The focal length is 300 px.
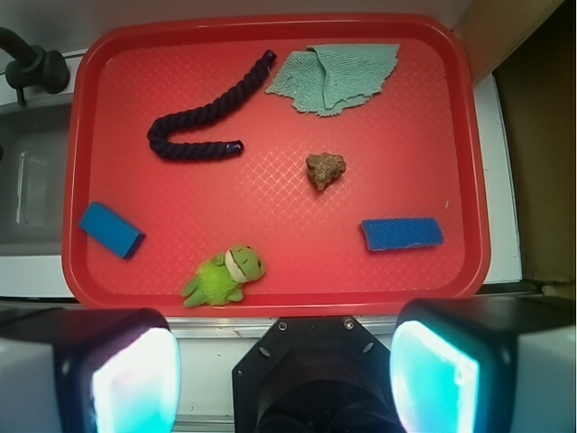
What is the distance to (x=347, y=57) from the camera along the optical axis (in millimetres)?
304

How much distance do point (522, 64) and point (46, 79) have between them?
488 mm

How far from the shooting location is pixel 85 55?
1.003ft

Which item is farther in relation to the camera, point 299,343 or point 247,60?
point 247,60

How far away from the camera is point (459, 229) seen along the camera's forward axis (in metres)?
0.288

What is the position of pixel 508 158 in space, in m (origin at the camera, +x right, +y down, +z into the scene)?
(0.245, -0.066, 0.295)

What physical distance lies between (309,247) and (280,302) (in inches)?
2.31

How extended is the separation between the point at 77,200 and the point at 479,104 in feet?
1.406

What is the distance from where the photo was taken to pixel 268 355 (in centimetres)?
24.8

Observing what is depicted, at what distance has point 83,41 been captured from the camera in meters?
0.313

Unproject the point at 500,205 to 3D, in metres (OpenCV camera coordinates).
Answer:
(0.232, -0.016, 0.291)

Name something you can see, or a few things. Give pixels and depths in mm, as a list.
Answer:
- foam block (112,230): 284 mm
- sponge (402,234): 276 mm
- plush (226,274): 259 mm
- rock (325,169): 277 mm

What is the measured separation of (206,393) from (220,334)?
60mm

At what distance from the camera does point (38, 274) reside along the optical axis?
0.295 metres

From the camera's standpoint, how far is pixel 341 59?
0.304 m

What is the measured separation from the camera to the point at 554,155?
0.238 m
